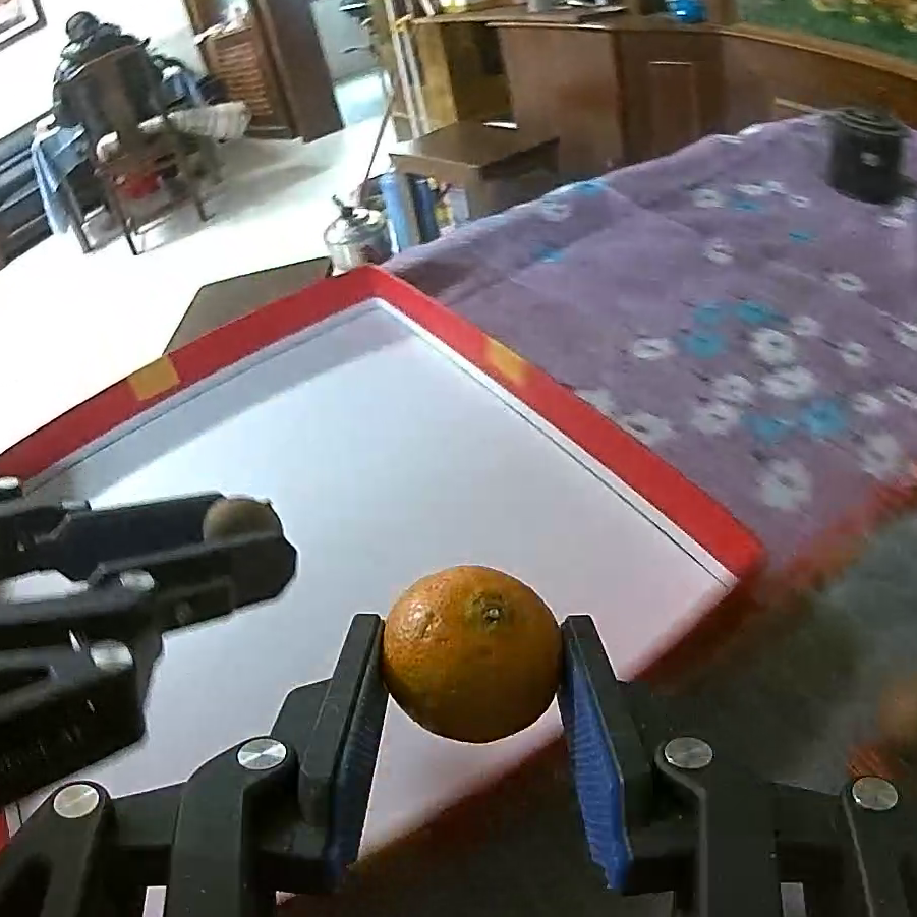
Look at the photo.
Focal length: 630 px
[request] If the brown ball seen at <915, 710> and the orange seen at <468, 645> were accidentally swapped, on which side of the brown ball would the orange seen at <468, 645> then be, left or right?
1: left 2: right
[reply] 2: right
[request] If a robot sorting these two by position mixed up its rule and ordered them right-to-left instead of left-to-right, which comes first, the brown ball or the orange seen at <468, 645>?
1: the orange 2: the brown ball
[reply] 2: the brown ball
